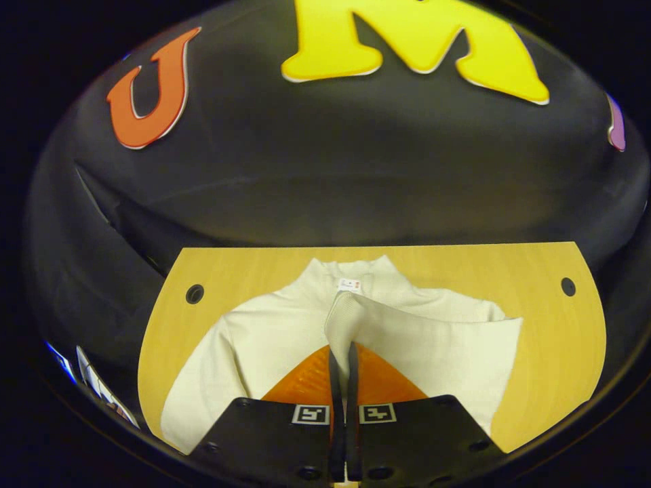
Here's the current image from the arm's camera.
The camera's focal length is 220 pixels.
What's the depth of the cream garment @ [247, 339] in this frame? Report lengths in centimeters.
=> about 33.2 centimeters
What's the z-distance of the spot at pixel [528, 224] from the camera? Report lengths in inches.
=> about 12.7 inches
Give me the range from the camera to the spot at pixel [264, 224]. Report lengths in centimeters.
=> about 44.2 centimeters
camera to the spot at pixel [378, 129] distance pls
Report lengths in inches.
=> about 9.7 inches
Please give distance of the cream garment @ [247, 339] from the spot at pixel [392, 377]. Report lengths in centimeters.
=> about 31.8 centimeters
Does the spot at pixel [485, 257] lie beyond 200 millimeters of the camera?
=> yes
